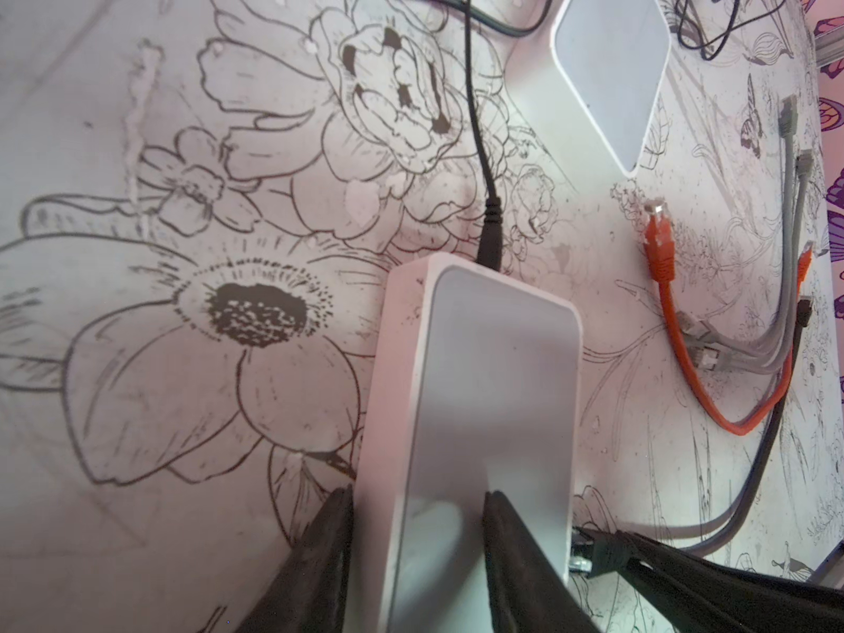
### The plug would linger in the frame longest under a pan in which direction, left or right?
right

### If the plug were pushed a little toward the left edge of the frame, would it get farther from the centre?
no

